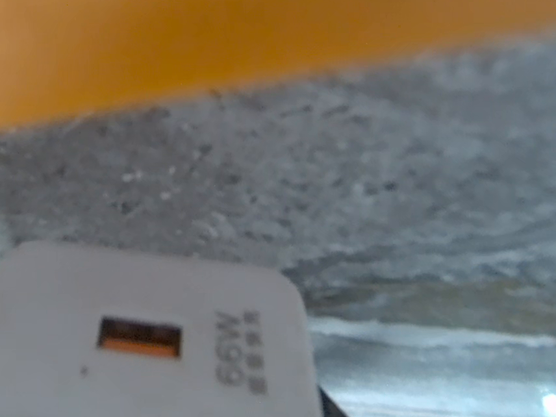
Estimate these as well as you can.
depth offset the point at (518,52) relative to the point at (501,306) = -3.4 centimetres
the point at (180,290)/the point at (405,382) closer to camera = the point at (180,290)
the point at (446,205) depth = 7.0 centimetres
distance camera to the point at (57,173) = 5.9 centimetres
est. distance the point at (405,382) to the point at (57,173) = 8.3 centimetres
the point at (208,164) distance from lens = 6.1 centimetres
